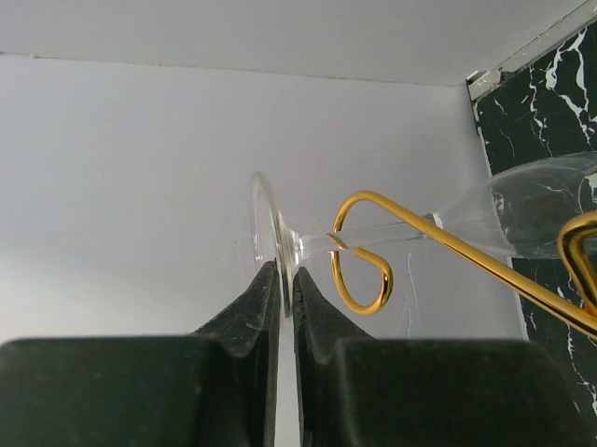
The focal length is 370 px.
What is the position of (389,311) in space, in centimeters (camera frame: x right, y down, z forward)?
(10.7, 9.3, 39.8)

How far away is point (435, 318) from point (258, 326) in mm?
380

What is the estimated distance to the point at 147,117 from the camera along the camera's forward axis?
0.361 meters

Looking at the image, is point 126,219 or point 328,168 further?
point 328,168

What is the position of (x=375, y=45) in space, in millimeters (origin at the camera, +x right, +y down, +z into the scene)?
(89, -192, 385)

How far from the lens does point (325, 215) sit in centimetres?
39.6

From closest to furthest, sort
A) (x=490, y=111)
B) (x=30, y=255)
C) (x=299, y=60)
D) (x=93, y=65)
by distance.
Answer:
(x=30, y=255)
(x=93, y=65)
(x=299, y=60)
(x=490, y=111)

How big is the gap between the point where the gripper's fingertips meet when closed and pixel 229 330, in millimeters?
70

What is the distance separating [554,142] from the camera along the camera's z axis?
0.360 meters

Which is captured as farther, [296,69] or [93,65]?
[296,69]

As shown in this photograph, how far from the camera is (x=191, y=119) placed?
0.373 m

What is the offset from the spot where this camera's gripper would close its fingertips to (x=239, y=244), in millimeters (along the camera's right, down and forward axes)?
(-50, -1, 214)

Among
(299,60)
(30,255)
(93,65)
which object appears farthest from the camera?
(299,60)

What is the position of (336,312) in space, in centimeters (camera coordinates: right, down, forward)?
(1.1, 2.2, 9.3)

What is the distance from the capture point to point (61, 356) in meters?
0.033

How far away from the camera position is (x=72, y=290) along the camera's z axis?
12.39 inches

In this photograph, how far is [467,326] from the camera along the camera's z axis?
423 mm

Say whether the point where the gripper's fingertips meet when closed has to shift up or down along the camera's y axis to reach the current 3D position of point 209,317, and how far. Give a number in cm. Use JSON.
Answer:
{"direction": "down", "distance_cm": 6.7}

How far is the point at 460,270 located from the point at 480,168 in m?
0.132

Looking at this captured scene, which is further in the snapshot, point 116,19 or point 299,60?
point 299,60

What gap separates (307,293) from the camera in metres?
0.106

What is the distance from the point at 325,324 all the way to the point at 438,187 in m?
0.408

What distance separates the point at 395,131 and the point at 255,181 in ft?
0.624

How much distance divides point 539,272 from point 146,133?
1.405 feet

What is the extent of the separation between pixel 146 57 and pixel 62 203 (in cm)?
16.5

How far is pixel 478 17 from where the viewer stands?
13.99 inches

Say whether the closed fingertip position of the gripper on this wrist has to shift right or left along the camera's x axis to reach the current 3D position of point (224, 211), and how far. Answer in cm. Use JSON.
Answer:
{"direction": "left", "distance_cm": 6.5}
